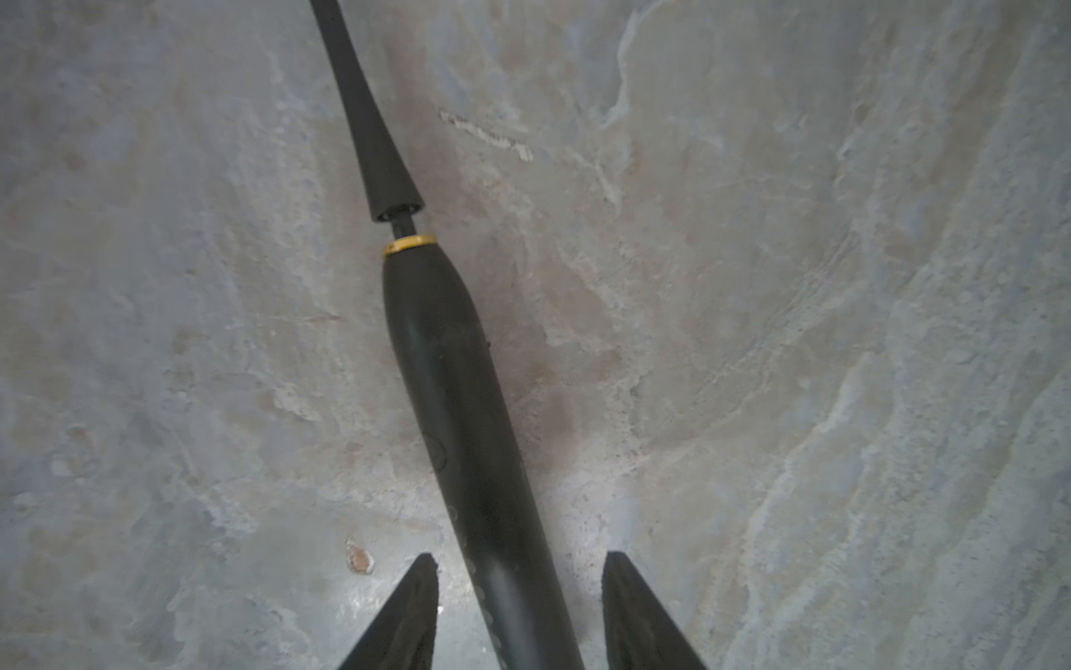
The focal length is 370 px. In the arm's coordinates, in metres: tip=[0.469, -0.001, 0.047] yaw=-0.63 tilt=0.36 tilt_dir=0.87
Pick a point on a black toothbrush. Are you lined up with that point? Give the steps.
Black toothbrush: at (458, 406)
Spot straight below the gripper: (520, 558)
Gap right in the picture: about -0.016 m
Gap up in the picture: about 0.038 m
Picture right, in the arm's axes = (cos(yaw), sin(yaw)) = (cos(-0.63), sin(-0.63)) = (0.808, -0.589)
Picture up, in the arm's axes = (-sin(yaw), cos(yaw)) = (0.589, 0.808)
Move = gap right * picture right + gap up * picture up = -0.016 * (0.808, -0.589) + 0.038 * (0.589, 0.808) = (0.009, 0.040) m
Target = tip + move = (0.469, -0.001) + (0.009, 0.040) = (0.478, 0.039) m
Length of the move = sqrt(0.009^2 + 0.040^2) = 0.041 m
Lined up (within 0.02 m)? 0.041 >= 0.02, so no
